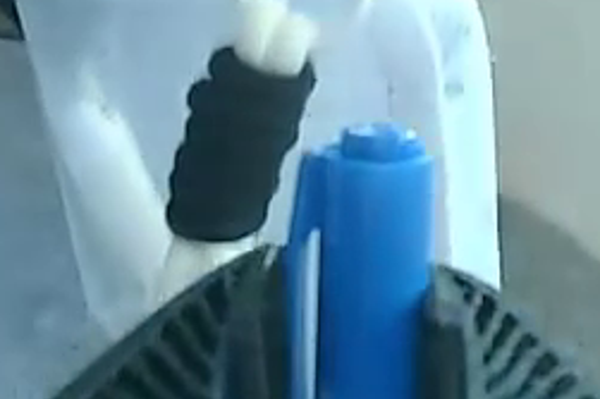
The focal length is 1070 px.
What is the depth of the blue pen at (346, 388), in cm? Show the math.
True size ≈ 1.4 cm
Edge pixels: (293, 386), (415, 391)
Apparent size = √((415 − 293)² + (391 − 386)²) = 122 px
Depth = focal length × true size / apparent size = 1070 × 1.4 / 122 = 12.3 cm
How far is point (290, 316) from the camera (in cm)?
11.9
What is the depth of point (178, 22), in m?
0.19
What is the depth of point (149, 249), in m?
0.23
